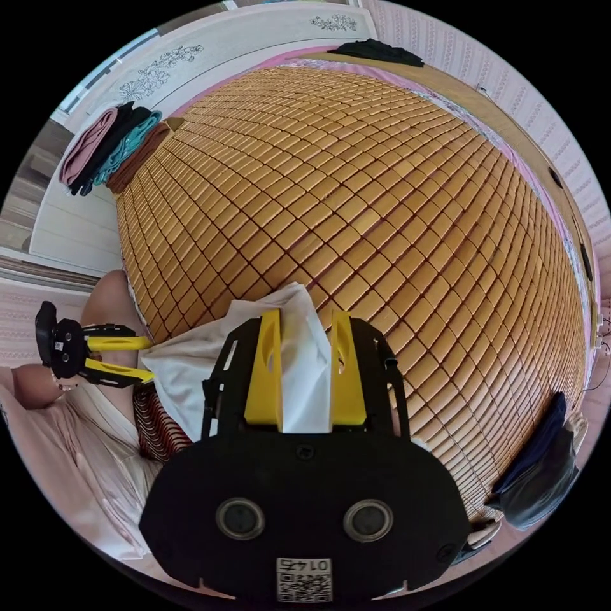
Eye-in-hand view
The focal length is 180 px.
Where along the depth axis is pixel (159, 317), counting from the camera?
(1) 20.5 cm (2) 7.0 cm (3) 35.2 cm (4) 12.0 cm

(1) 20.5 cm

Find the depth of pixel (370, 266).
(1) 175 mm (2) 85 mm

(1) 175 mm

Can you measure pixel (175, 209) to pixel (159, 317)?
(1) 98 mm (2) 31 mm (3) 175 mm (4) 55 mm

(3) 175 mm

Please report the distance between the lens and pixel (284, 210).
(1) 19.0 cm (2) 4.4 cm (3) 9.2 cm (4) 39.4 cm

(1) 19.0 cm

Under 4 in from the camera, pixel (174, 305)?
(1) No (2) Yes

(1) No

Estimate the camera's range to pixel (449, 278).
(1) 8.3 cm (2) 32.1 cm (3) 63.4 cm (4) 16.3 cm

(4) 16.3 cm

